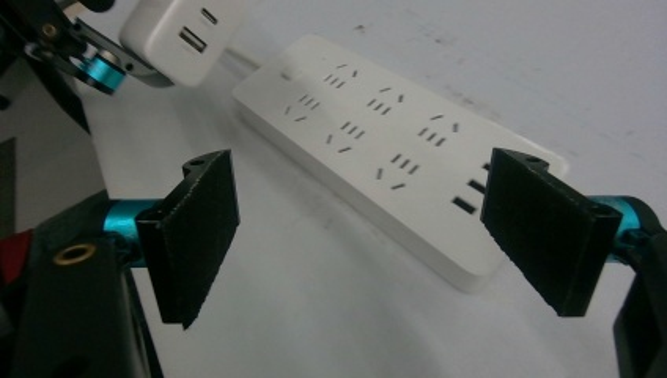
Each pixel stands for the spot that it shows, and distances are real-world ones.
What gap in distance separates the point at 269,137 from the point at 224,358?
0.14m

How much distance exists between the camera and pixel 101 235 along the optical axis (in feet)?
0.26

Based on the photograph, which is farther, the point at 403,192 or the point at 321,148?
the point at 321,148

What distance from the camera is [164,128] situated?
0.955 ft

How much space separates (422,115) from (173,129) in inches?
8.06

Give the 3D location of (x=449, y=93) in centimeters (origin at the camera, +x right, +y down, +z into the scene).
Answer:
(8.7, -7.1, 25.7)

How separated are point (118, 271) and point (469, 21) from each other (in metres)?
0.33

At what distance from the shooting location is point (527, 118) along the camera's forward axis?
233 mm

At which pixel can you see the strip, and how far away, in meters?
(378, 142), 0.207 meters

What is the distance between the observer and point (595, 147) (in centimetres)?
21.3

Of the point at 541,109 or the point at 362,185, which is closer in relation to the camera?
the point at 362,185

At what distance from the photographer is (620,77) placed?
23.8cm

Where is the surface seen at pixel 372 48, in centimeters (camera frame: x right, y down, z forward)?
(3.4, -12.3, 30.0)

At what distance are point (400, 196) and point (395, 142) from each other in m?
0.04

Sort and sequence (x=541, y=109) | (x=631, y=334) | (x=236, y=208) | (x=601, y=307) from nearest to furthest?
(x=631, y=334) < (x=236, y=208) < (x=601, y=307) < (x=541, y=109)

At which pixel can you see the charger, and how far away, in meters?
[176, 30], 0.174 meters

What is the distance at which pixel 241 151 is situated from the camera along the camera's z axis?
260 millimetres

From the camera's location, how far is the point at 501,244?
104mm

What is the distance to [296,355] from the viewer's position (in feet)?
0.58
